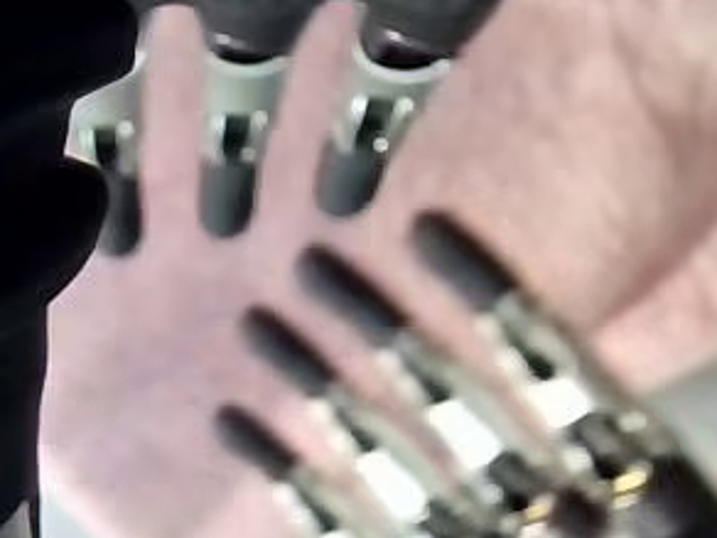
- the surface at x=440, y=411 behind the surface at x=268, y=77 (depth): 96 mm.
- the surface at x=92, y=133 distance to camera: 137 mm.
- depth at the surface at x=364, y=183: 180 mm.
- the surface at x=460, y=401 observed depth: 236 mm.
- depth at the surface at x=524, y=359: 235 mm.
